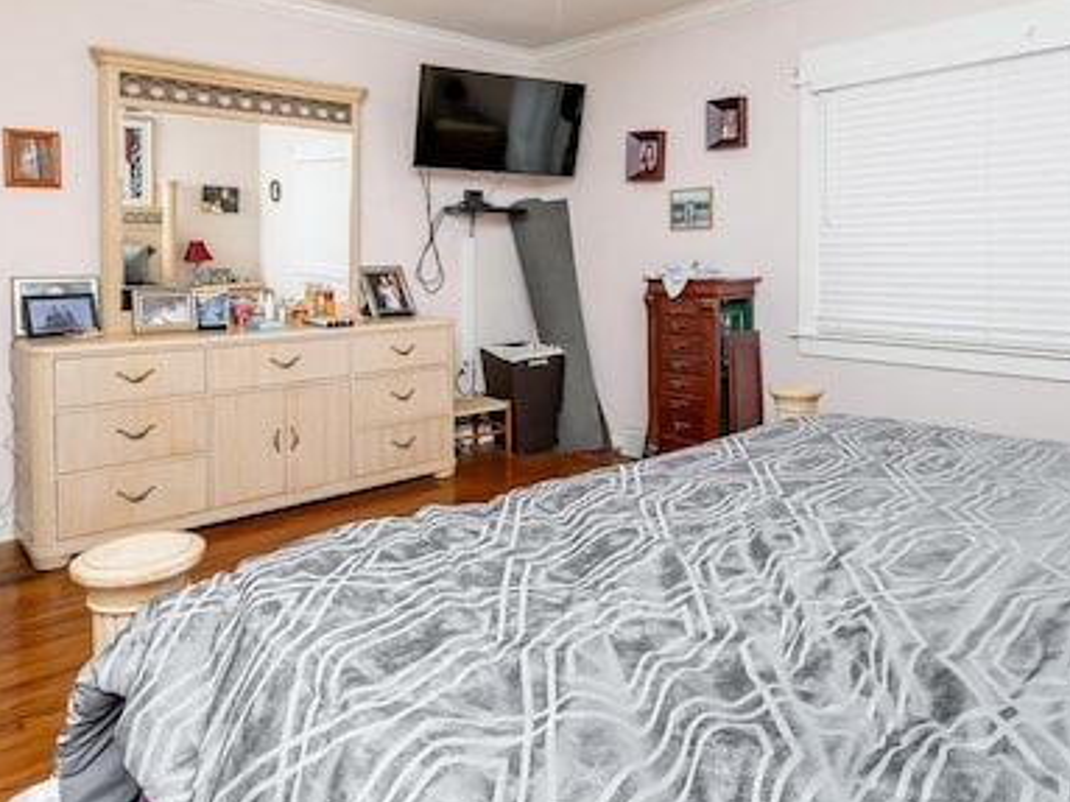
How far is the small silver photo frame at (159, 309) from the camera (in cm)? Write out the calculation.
Opposite edges: (131, 310), (195, 310)
Physical size ~ 28.5 cm
Size in the image = 195 - 131 = 64 px
Focal length ~ 790 px
Distance = focal length * physical size / size in the image = 790 * 28.5 / 64 = 351.8 cm
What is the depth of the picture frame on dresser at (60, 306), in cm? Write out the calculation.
Opposite edges: (12, 304), (98, 304)
Physical size ~ 37.0 cm
Size in the image = 98 - 12 = 86 px
Distance = focal length * physical size / size in the image = 790 * 37.0 / 86 = 339.9 cm
